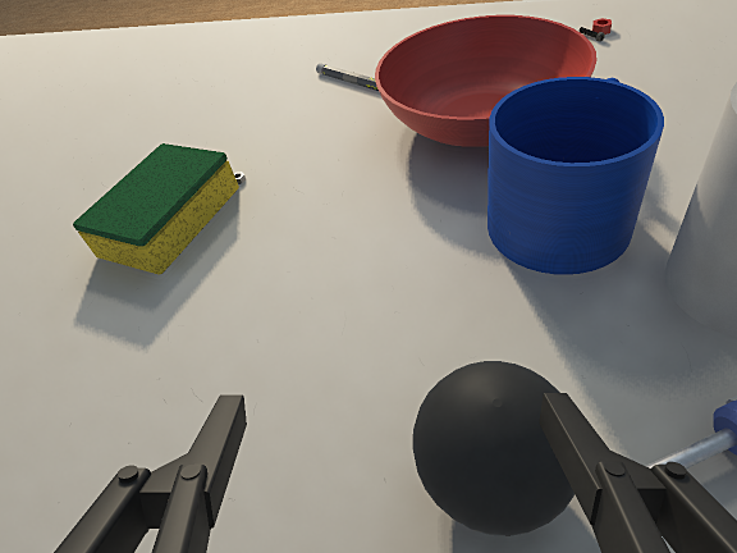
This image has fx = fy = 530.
(1) Tell me how much more distant the mug @ (570, 197) is than the ball @ (490, 449). Answer in centimeters. Just the number.
Solution: 8.8
(2) How far does the bowl @ (475, 71) sit from the bolt @ (593, 33) in centimeters? Just the number.
Solution: 12.7
(3) Tell me which of the sponge @ (158, 208) and the bolt @ (593, 33) is more distant from the lens.
Solution: bolt
